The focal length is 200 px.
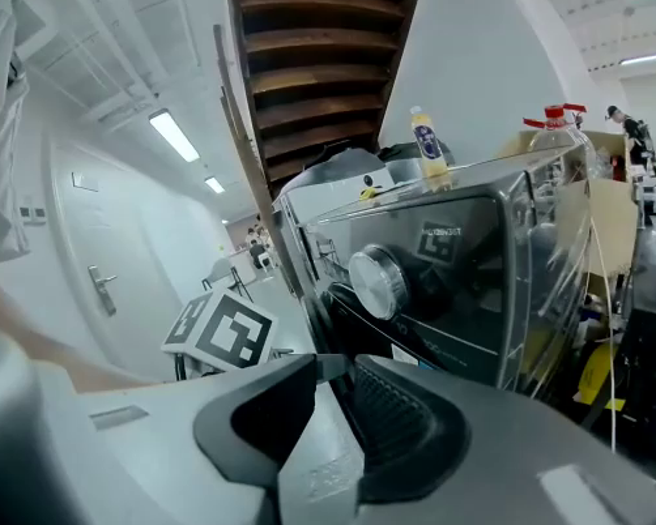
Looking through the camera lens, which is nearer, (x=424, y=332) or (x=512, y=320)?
(x=512, y=320)

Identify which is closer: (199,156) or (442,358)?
(442,358)

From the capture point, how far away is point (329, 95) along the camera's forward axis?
4.208ft

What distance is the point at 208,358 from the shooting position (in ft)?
0.394

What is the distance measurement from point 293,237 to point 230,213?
3622 mm

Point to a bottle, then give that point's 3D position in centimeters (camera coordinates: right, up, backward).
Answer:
(425, 144), at (26.8, 33.1, -46.6)

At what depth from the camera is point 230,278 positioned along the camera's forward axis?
267.1 cm

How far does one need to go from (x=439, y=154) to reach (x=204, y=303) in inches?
24.50

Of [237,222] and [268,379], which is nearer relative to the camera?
[268,379]

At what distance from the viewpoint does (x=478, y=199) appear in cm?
7.2

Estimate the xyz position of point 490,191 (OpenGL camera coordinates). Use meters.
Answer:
(0.070, 0.031, -0.068)

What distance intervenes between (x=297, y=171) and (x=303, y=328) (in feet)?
4.586

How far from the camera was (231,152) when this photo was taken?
9.886 ft

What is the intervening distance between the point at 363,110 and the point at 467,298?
1897 millimetres

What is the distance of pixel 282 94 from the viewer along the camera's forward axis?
42.49 inches

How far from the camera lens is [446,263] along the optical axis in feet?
0.329

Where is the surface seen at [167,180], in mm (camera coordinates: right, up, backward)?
(-2506, 1267, -2497)

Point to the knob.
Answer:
[378, 281]

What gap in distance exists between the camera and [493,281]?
77 millimetres
